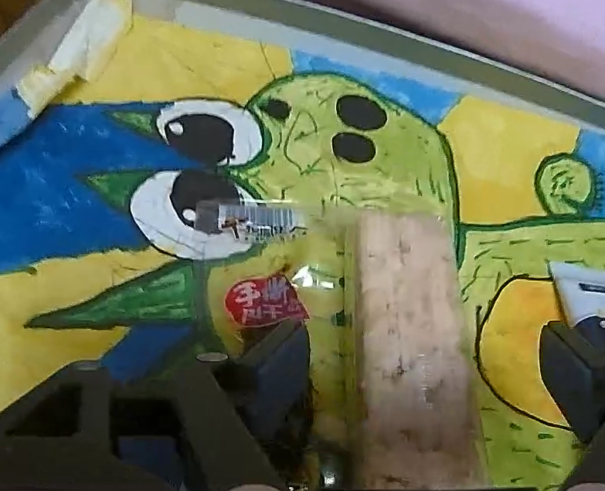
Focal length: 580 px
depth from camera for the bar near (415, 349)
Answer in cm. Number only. 17.0
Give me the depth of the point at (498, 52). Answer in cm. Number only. 25.9
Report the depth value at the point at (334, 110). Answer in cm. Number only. 26.3
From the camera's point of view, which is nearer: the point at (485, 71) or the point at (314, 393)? point at (314, 393)
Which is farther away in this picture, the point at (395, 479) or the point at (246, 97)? point at (246, 97)
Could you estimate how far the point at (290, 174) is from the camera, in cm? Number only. 24.1
